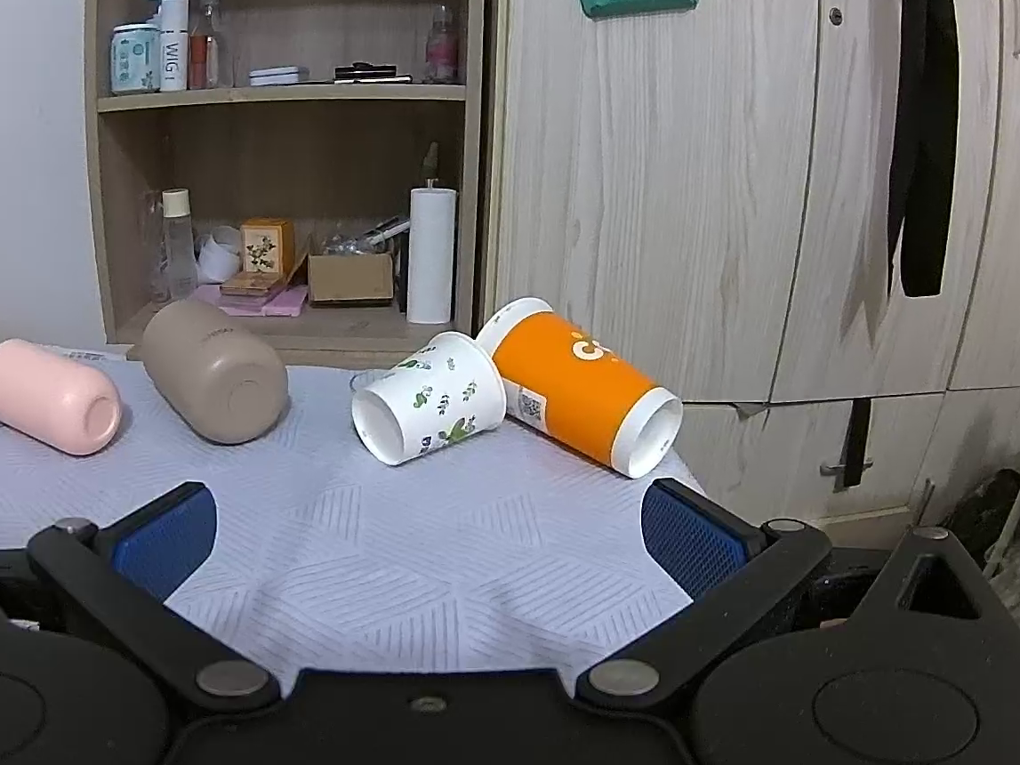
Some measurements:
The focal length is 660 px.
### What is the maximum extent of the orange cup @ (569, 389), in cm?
15.4

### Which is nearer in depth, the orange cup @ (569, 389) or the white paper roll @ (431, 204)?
orange cup

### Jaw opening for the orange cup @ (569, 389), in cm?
6.8

